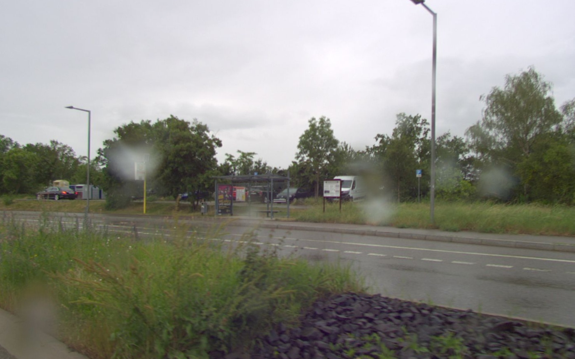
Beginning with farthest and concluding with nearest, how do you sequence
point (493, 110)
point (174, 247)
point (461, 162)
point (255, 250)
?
point (461, 162) → point (493, 110) → point (255, 250) → point (174, 247)

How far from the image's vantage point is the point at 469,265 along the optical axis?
8.39 metres

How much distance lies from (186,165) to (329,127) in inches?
543

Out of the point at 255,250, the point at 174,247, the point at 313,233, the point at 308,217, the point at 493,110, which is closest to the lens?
the point at 174,247

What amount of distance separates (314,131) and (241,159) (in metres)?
14.0

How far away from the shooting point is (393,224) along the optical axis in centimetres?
1692

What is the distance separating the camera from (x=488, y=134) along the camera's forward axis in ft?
119

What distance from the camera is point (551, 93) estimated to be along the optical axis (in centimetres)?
3417

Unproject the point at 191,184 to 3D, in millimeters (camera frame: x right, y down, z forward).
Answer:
(-6422, 360, 27406)

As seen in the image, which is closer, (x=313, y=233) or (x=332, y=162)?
(x=313, y=233)

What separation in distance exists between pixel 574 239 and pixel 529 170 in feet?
62.6

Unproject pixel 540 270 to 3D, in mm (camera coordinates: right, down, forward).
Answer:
(4866, 1701, 7741)

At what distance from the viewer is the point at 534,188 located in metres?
34.8

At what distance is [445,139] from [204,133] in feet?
136

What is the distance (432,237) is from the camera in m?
13.2

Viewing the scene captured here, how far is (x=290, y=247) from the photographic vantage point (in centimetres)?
1187

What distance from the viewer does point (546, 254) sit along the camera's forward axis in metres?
9.95

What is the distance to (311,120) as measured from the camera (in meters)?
35.8

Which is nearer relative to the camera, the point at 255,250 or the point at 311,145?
the point at 255,250

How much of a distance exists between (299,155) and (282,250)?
23.7m

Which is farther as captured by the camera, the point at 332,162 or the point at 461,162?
the point at 461,162

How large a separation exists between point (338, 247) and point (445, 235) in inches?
170

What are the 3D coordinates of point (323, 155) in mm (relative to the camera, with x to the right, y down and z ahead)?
(2988, -1945, 33927)
